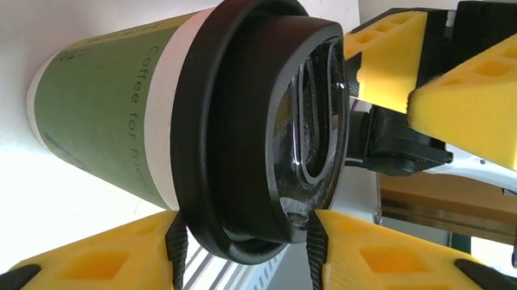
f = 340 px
**Question:** Before approaching the black lid at x=260, y=118, how far must I move horizontally and vertically to be lined up? Reply in plain English.
**Answer:** To line the gripper up with the black lid at x=260, y=118, it should move 0.3 centimeters right and 3.1 centimeters up.

**Question:** Ignoring left-right and up-down, how far ahead of the fingers along the gripper's pointing direction is the black lid at x=260, y=118? Reply in plain English.
**Answer:** Along where the gripper points, the separation between its tips and the black lid at x=260, y=118 is 0.6 centimeters.

